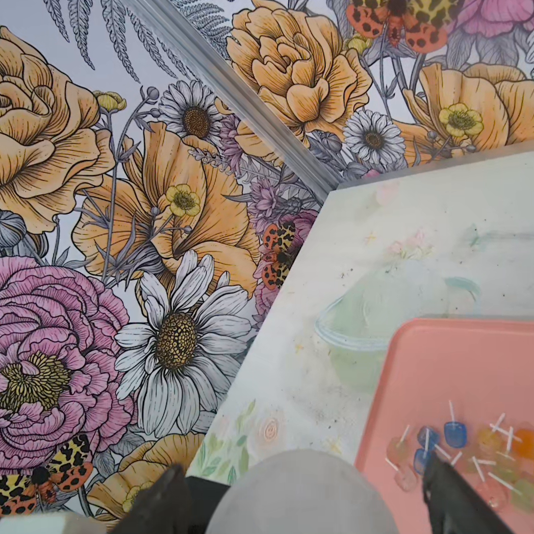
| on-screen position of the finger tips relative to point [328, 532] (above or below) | above |
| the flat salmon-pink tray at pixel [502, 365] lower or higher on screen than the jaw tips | higher |
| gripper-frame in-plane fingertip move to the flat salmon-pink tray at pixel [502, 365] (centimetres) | right 19.2, then down 13.6 |
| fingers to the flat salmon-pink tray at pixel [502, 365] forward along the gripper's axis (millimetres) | 211 |
